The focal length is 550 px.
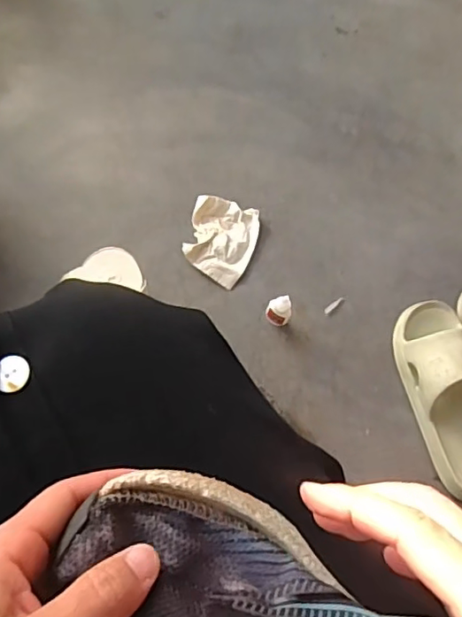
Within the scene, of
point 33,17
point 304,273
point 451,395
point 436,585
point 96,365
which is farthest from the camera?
point 33,17

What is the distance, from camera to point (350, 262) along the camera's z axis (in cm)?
80.9

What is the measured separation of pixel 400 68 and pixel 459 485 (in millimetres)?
642

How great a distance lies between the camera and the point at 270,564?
26.8 centimetres

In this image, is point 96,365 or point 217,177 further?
point 217,177

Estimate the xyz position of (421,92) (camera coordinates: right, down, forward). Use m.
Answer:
(0.309, -0.351, 0.888)

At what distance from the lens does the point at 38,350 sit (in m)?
0.309

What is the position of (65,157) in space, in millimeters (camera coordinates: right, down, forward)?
(-258, -237, 840)

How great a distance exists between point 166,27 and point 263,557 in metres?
0.882

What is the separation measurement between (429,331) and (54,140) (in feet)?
2.057

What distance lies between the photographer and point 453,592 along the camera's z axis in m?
0.198

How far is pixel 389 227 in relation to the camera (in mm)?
834

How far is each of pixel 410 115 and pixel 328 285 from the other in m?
0.324

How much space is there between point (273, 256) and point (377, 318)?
17.0 centimetres

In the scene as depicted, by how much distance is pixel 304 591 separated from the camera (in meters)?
0.258

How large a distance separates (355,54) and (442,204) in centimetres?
30.0

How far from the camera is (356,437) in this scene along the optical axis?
0.738 metres

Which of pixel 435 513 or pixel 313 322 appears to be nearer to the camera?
pixel 435 513

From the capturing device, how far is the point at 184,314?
1.230ft

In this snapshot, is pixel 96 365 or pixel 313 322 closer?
pixel 96 365

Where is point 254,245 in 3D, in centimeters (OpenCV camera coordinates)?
(3.4, -9.2, 80.2)

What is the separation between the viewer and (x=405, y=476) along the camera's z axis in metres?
0.720

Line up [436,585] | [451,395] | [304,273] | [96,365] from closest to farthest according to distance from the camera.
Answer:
[436,585]
[96,365]
[451,395]
[304,273]
